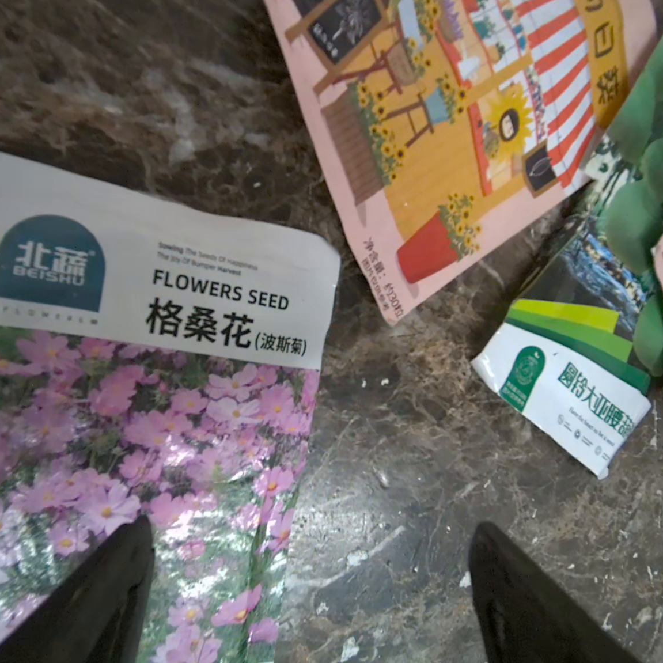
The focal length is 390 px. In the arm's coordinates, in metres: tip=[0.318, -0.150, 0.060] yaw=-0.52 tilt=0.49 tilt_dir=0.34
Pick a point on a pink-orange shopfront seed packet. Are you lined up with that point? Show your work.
Pink-orange shopfront seed packet: pixel (462, 85)
Spot straight below the gripper: (267, 472)
Offset right in the image ~ 0.074 m
Offset up in the image ~ 0.128 m
Image right, in the arm's axes = (cos(yaw), sin(yaw)) = (cos(-0.52), sin(-0.52)) = (0.868, -0.497)
Image up, in the arm's axes = (-sin(yaw), cos(yaw)) = (0.497, 0.868)
Move = offset right * image right + offset up * image up = 0.074 * (0.868, -0.497) + 0.128 * (0.497, 0.868) = (0.128, 0.074) m
New position = tip + move = (0.318, -0.150) + (0.128, 0.074) = (0.446, -0.076) m
Length of the move = sqrt(0.128**2 + 0.074**2) = 0.148 m
Lined up (within 0.02 m)? 0.148 >= 0.02, so no
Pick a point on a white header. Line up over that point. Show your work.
White header: pixel (74, 256)
Spot straight below the gripper: (267, 472)
Offset right in the image ~ -0.054 m
Offset up in the image ~ 0.067 m
Image right, in the arm's axes = (cos(yaw), sin(yaw)) = (cos(-0.52), sin(-0.52)) = (0.868, -0.497)
Image up, in the arm's axes = (-sin(yaw), cos(yaw)) = (0.497, 0.868)
Move = offset right * image right + offset up * image up = -0.054 * (0.868, -0.497) + 0.067 * (0.497, 0.868) = (-0.014, 0.085) m
New position = tip + move = (0.318, -0.150) + (-0.014, 0.085) = (0.304, -0.065) m
Length of the move = sqrt((-0.014)**2 + 0.085**2) = 0.086 m
Lined up before the move (within 0.02 m)? 0.086 >= 0.02, so no
